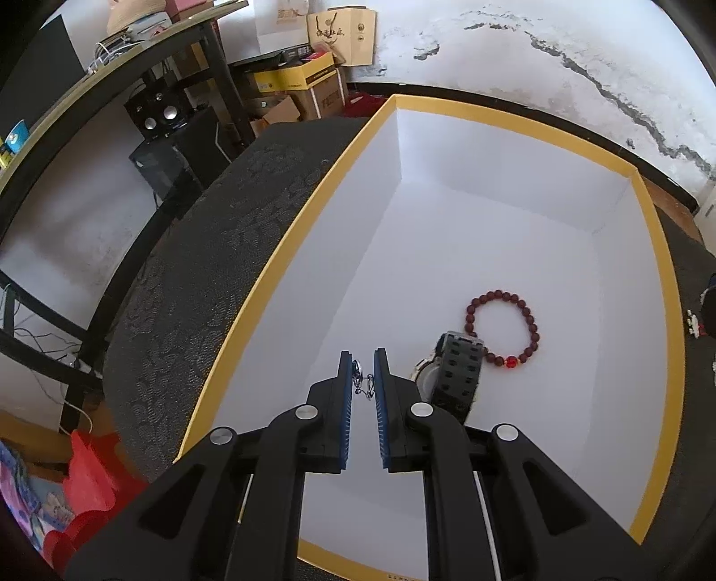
Depth reading at the surface at (x=385, y=430)? (in meters) Format: JSON
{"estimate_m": 0.074}

nearer the camera? the surface at (x=387, y=492) or the black perforated-strap watch seen at (x=456, y=375)
Format: JSON
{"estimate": "black perforated-strap watch seen at (x=456, y=375)"}

Does the surface at (x=444, y=93) appear closer to the camera than the surface at (x=482, y=312) in this picture? Format: JSON
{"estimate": false}

How much distance separates the camera from the surface at (x=140, y=326)? (in meters) Format: JSON
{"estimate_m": 0.256}

Calculate the distance from the black perforated-strap watch seen at (x=456, y=375) to the surface at (x=140, y=326). (in meters) Format: JSON
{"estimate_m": 0.343}

What depth would a depth sensor at the camera report for the surface at (x=506, y=449)? (in meters) Format: JSON
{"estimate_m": 0.057}

How far away from the viewer does the surface at (x=325, y=228) sit? (in meters) Format: JSON
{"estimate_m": 0.167}

What's the length of the vector from the surface at (x=482, y=312) to the surface at (x=385, y=430)? (in meters) Format: JSON
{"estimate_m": 0.165}

